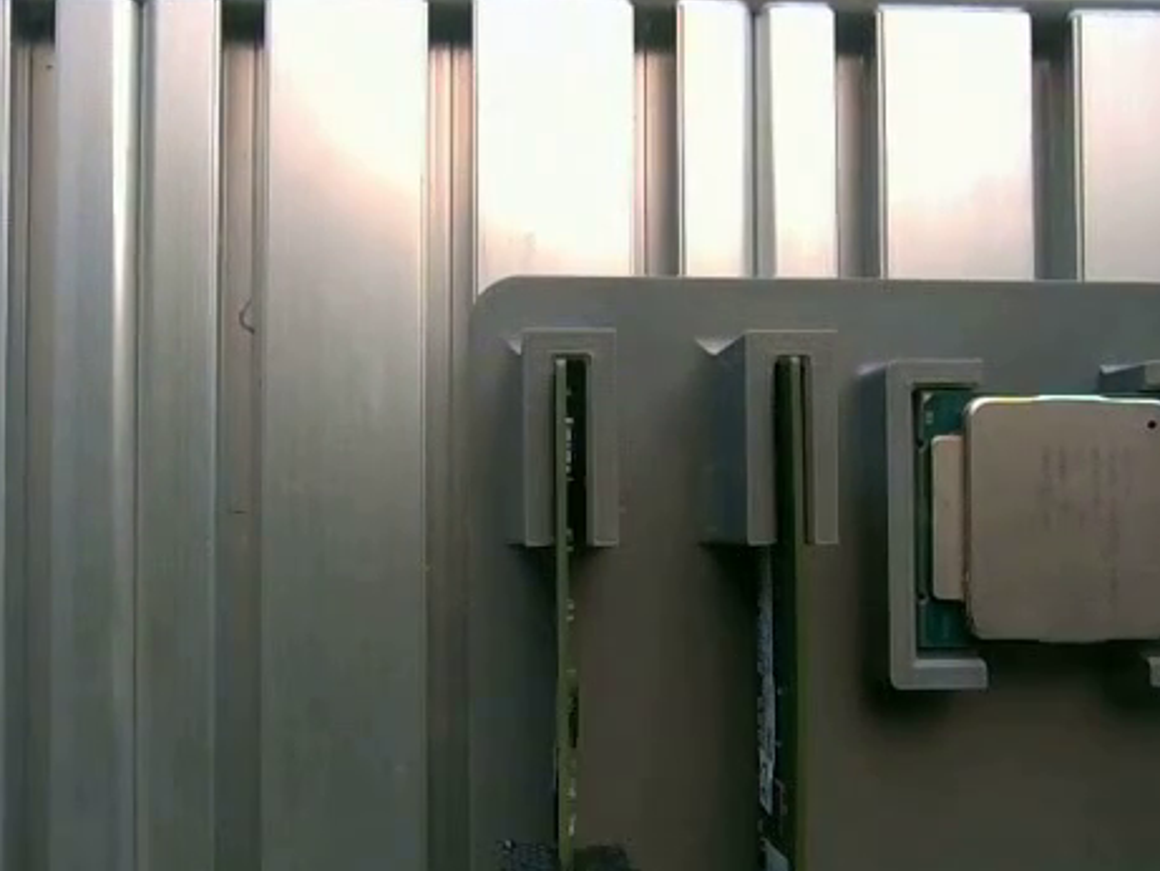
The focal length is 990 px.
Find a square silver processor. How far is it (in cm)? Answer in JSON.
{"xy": [1065, 472], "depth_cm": 17.2}
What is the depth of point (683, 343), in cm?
18.5
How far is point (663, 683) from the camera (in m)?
0.18
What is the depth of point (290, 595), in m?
0.19
